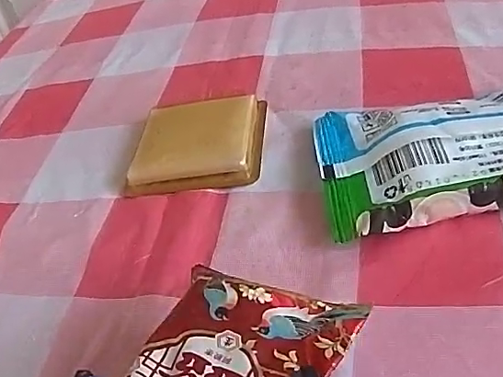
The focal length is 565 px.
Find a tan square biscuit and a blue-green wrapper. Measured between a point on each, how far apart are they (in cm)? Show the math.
Tan square biscuit: pixel (200, 157), depth ≈ 24.8 cm
Blue-green wrapper: pixel (453, 157), depth ≈ 19.4 cm
Offset in the image plane ≈ 9.5 cm
Depth offset = 24.8 - 19.4 = 5.4 cm
Straight-line distance = √(offset in the image plane² + depth offset²) = √(9.5² + 5.4²) = 10.9 cm
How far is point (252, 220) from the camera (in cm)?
22.5
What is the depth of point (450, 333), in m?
0.167
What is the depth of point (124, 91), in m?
0.326
